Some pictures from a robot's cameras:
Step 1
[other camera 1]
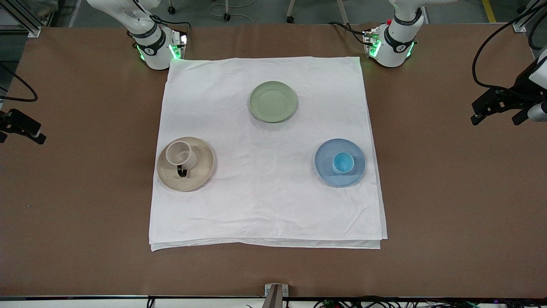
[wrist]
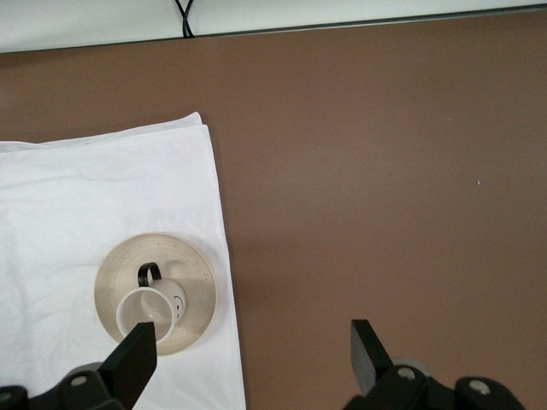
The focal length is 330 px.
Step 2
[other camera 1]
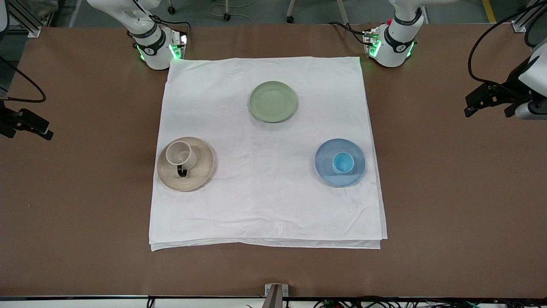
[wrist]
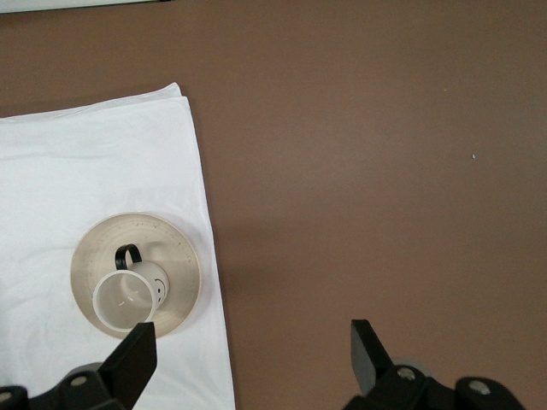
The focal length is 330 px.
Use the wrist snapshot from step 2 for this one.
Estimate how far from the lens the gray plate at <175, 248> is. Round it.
The distance between the lens and the gray plate at <175, 248> is 23in.
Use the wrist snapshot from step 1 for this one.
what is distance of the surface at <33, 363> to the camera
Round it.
The z-distance from the camera to the surface at <33, 363> is 24in.
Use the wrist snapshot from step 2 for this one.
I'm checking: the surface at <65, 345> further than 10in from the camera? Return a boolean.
true
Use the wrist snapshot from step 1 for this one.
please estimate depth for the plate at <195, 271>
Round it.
The plate at <195, 271> appears at a camera distance of 24in.
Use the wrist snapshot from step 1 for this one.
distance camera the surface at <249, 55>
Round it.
The z-distance from the camera to the surface at <249, 55> is 24in.
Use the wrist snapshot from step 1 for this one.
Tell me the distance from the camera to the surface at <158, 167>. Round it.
Looking through the camera, the surface at <158, 167> is about 24in away.
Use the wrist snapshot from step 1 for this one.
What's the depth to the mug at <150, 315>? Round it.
The mug at <150, 315> is at a depth of 24in.
